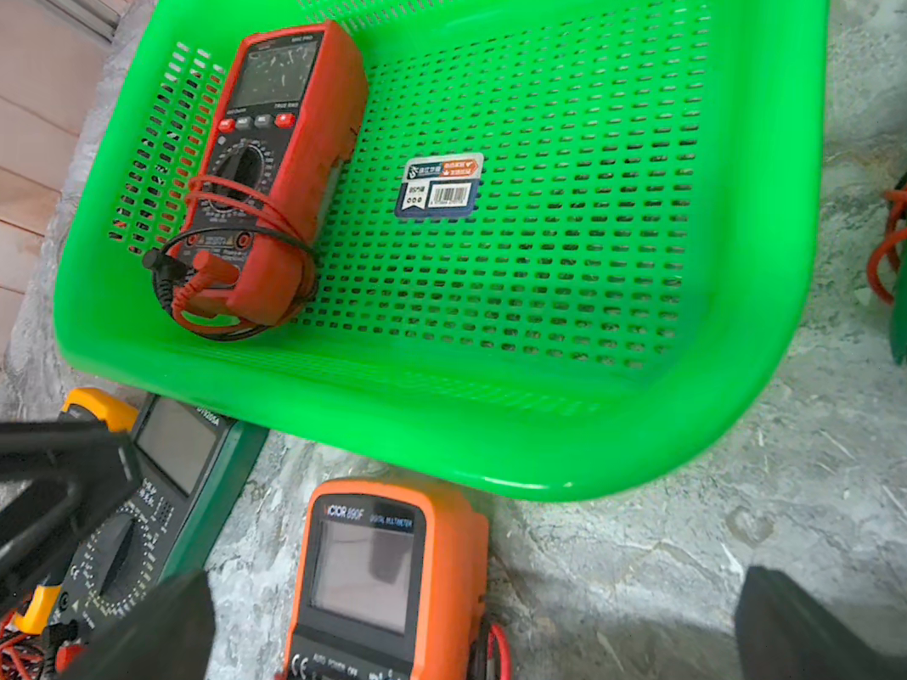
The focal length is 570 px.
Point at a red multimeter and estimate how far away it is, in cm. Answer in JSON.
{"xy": [237, 265], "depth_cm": 30.3}
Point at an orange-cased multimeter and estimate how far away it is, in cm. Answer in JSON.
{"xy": [396, 537], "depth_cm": 21.8}
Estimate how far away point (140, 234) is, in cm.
33.9
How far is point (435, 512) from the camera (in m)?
0.213
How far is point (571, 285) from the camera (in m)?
0.258
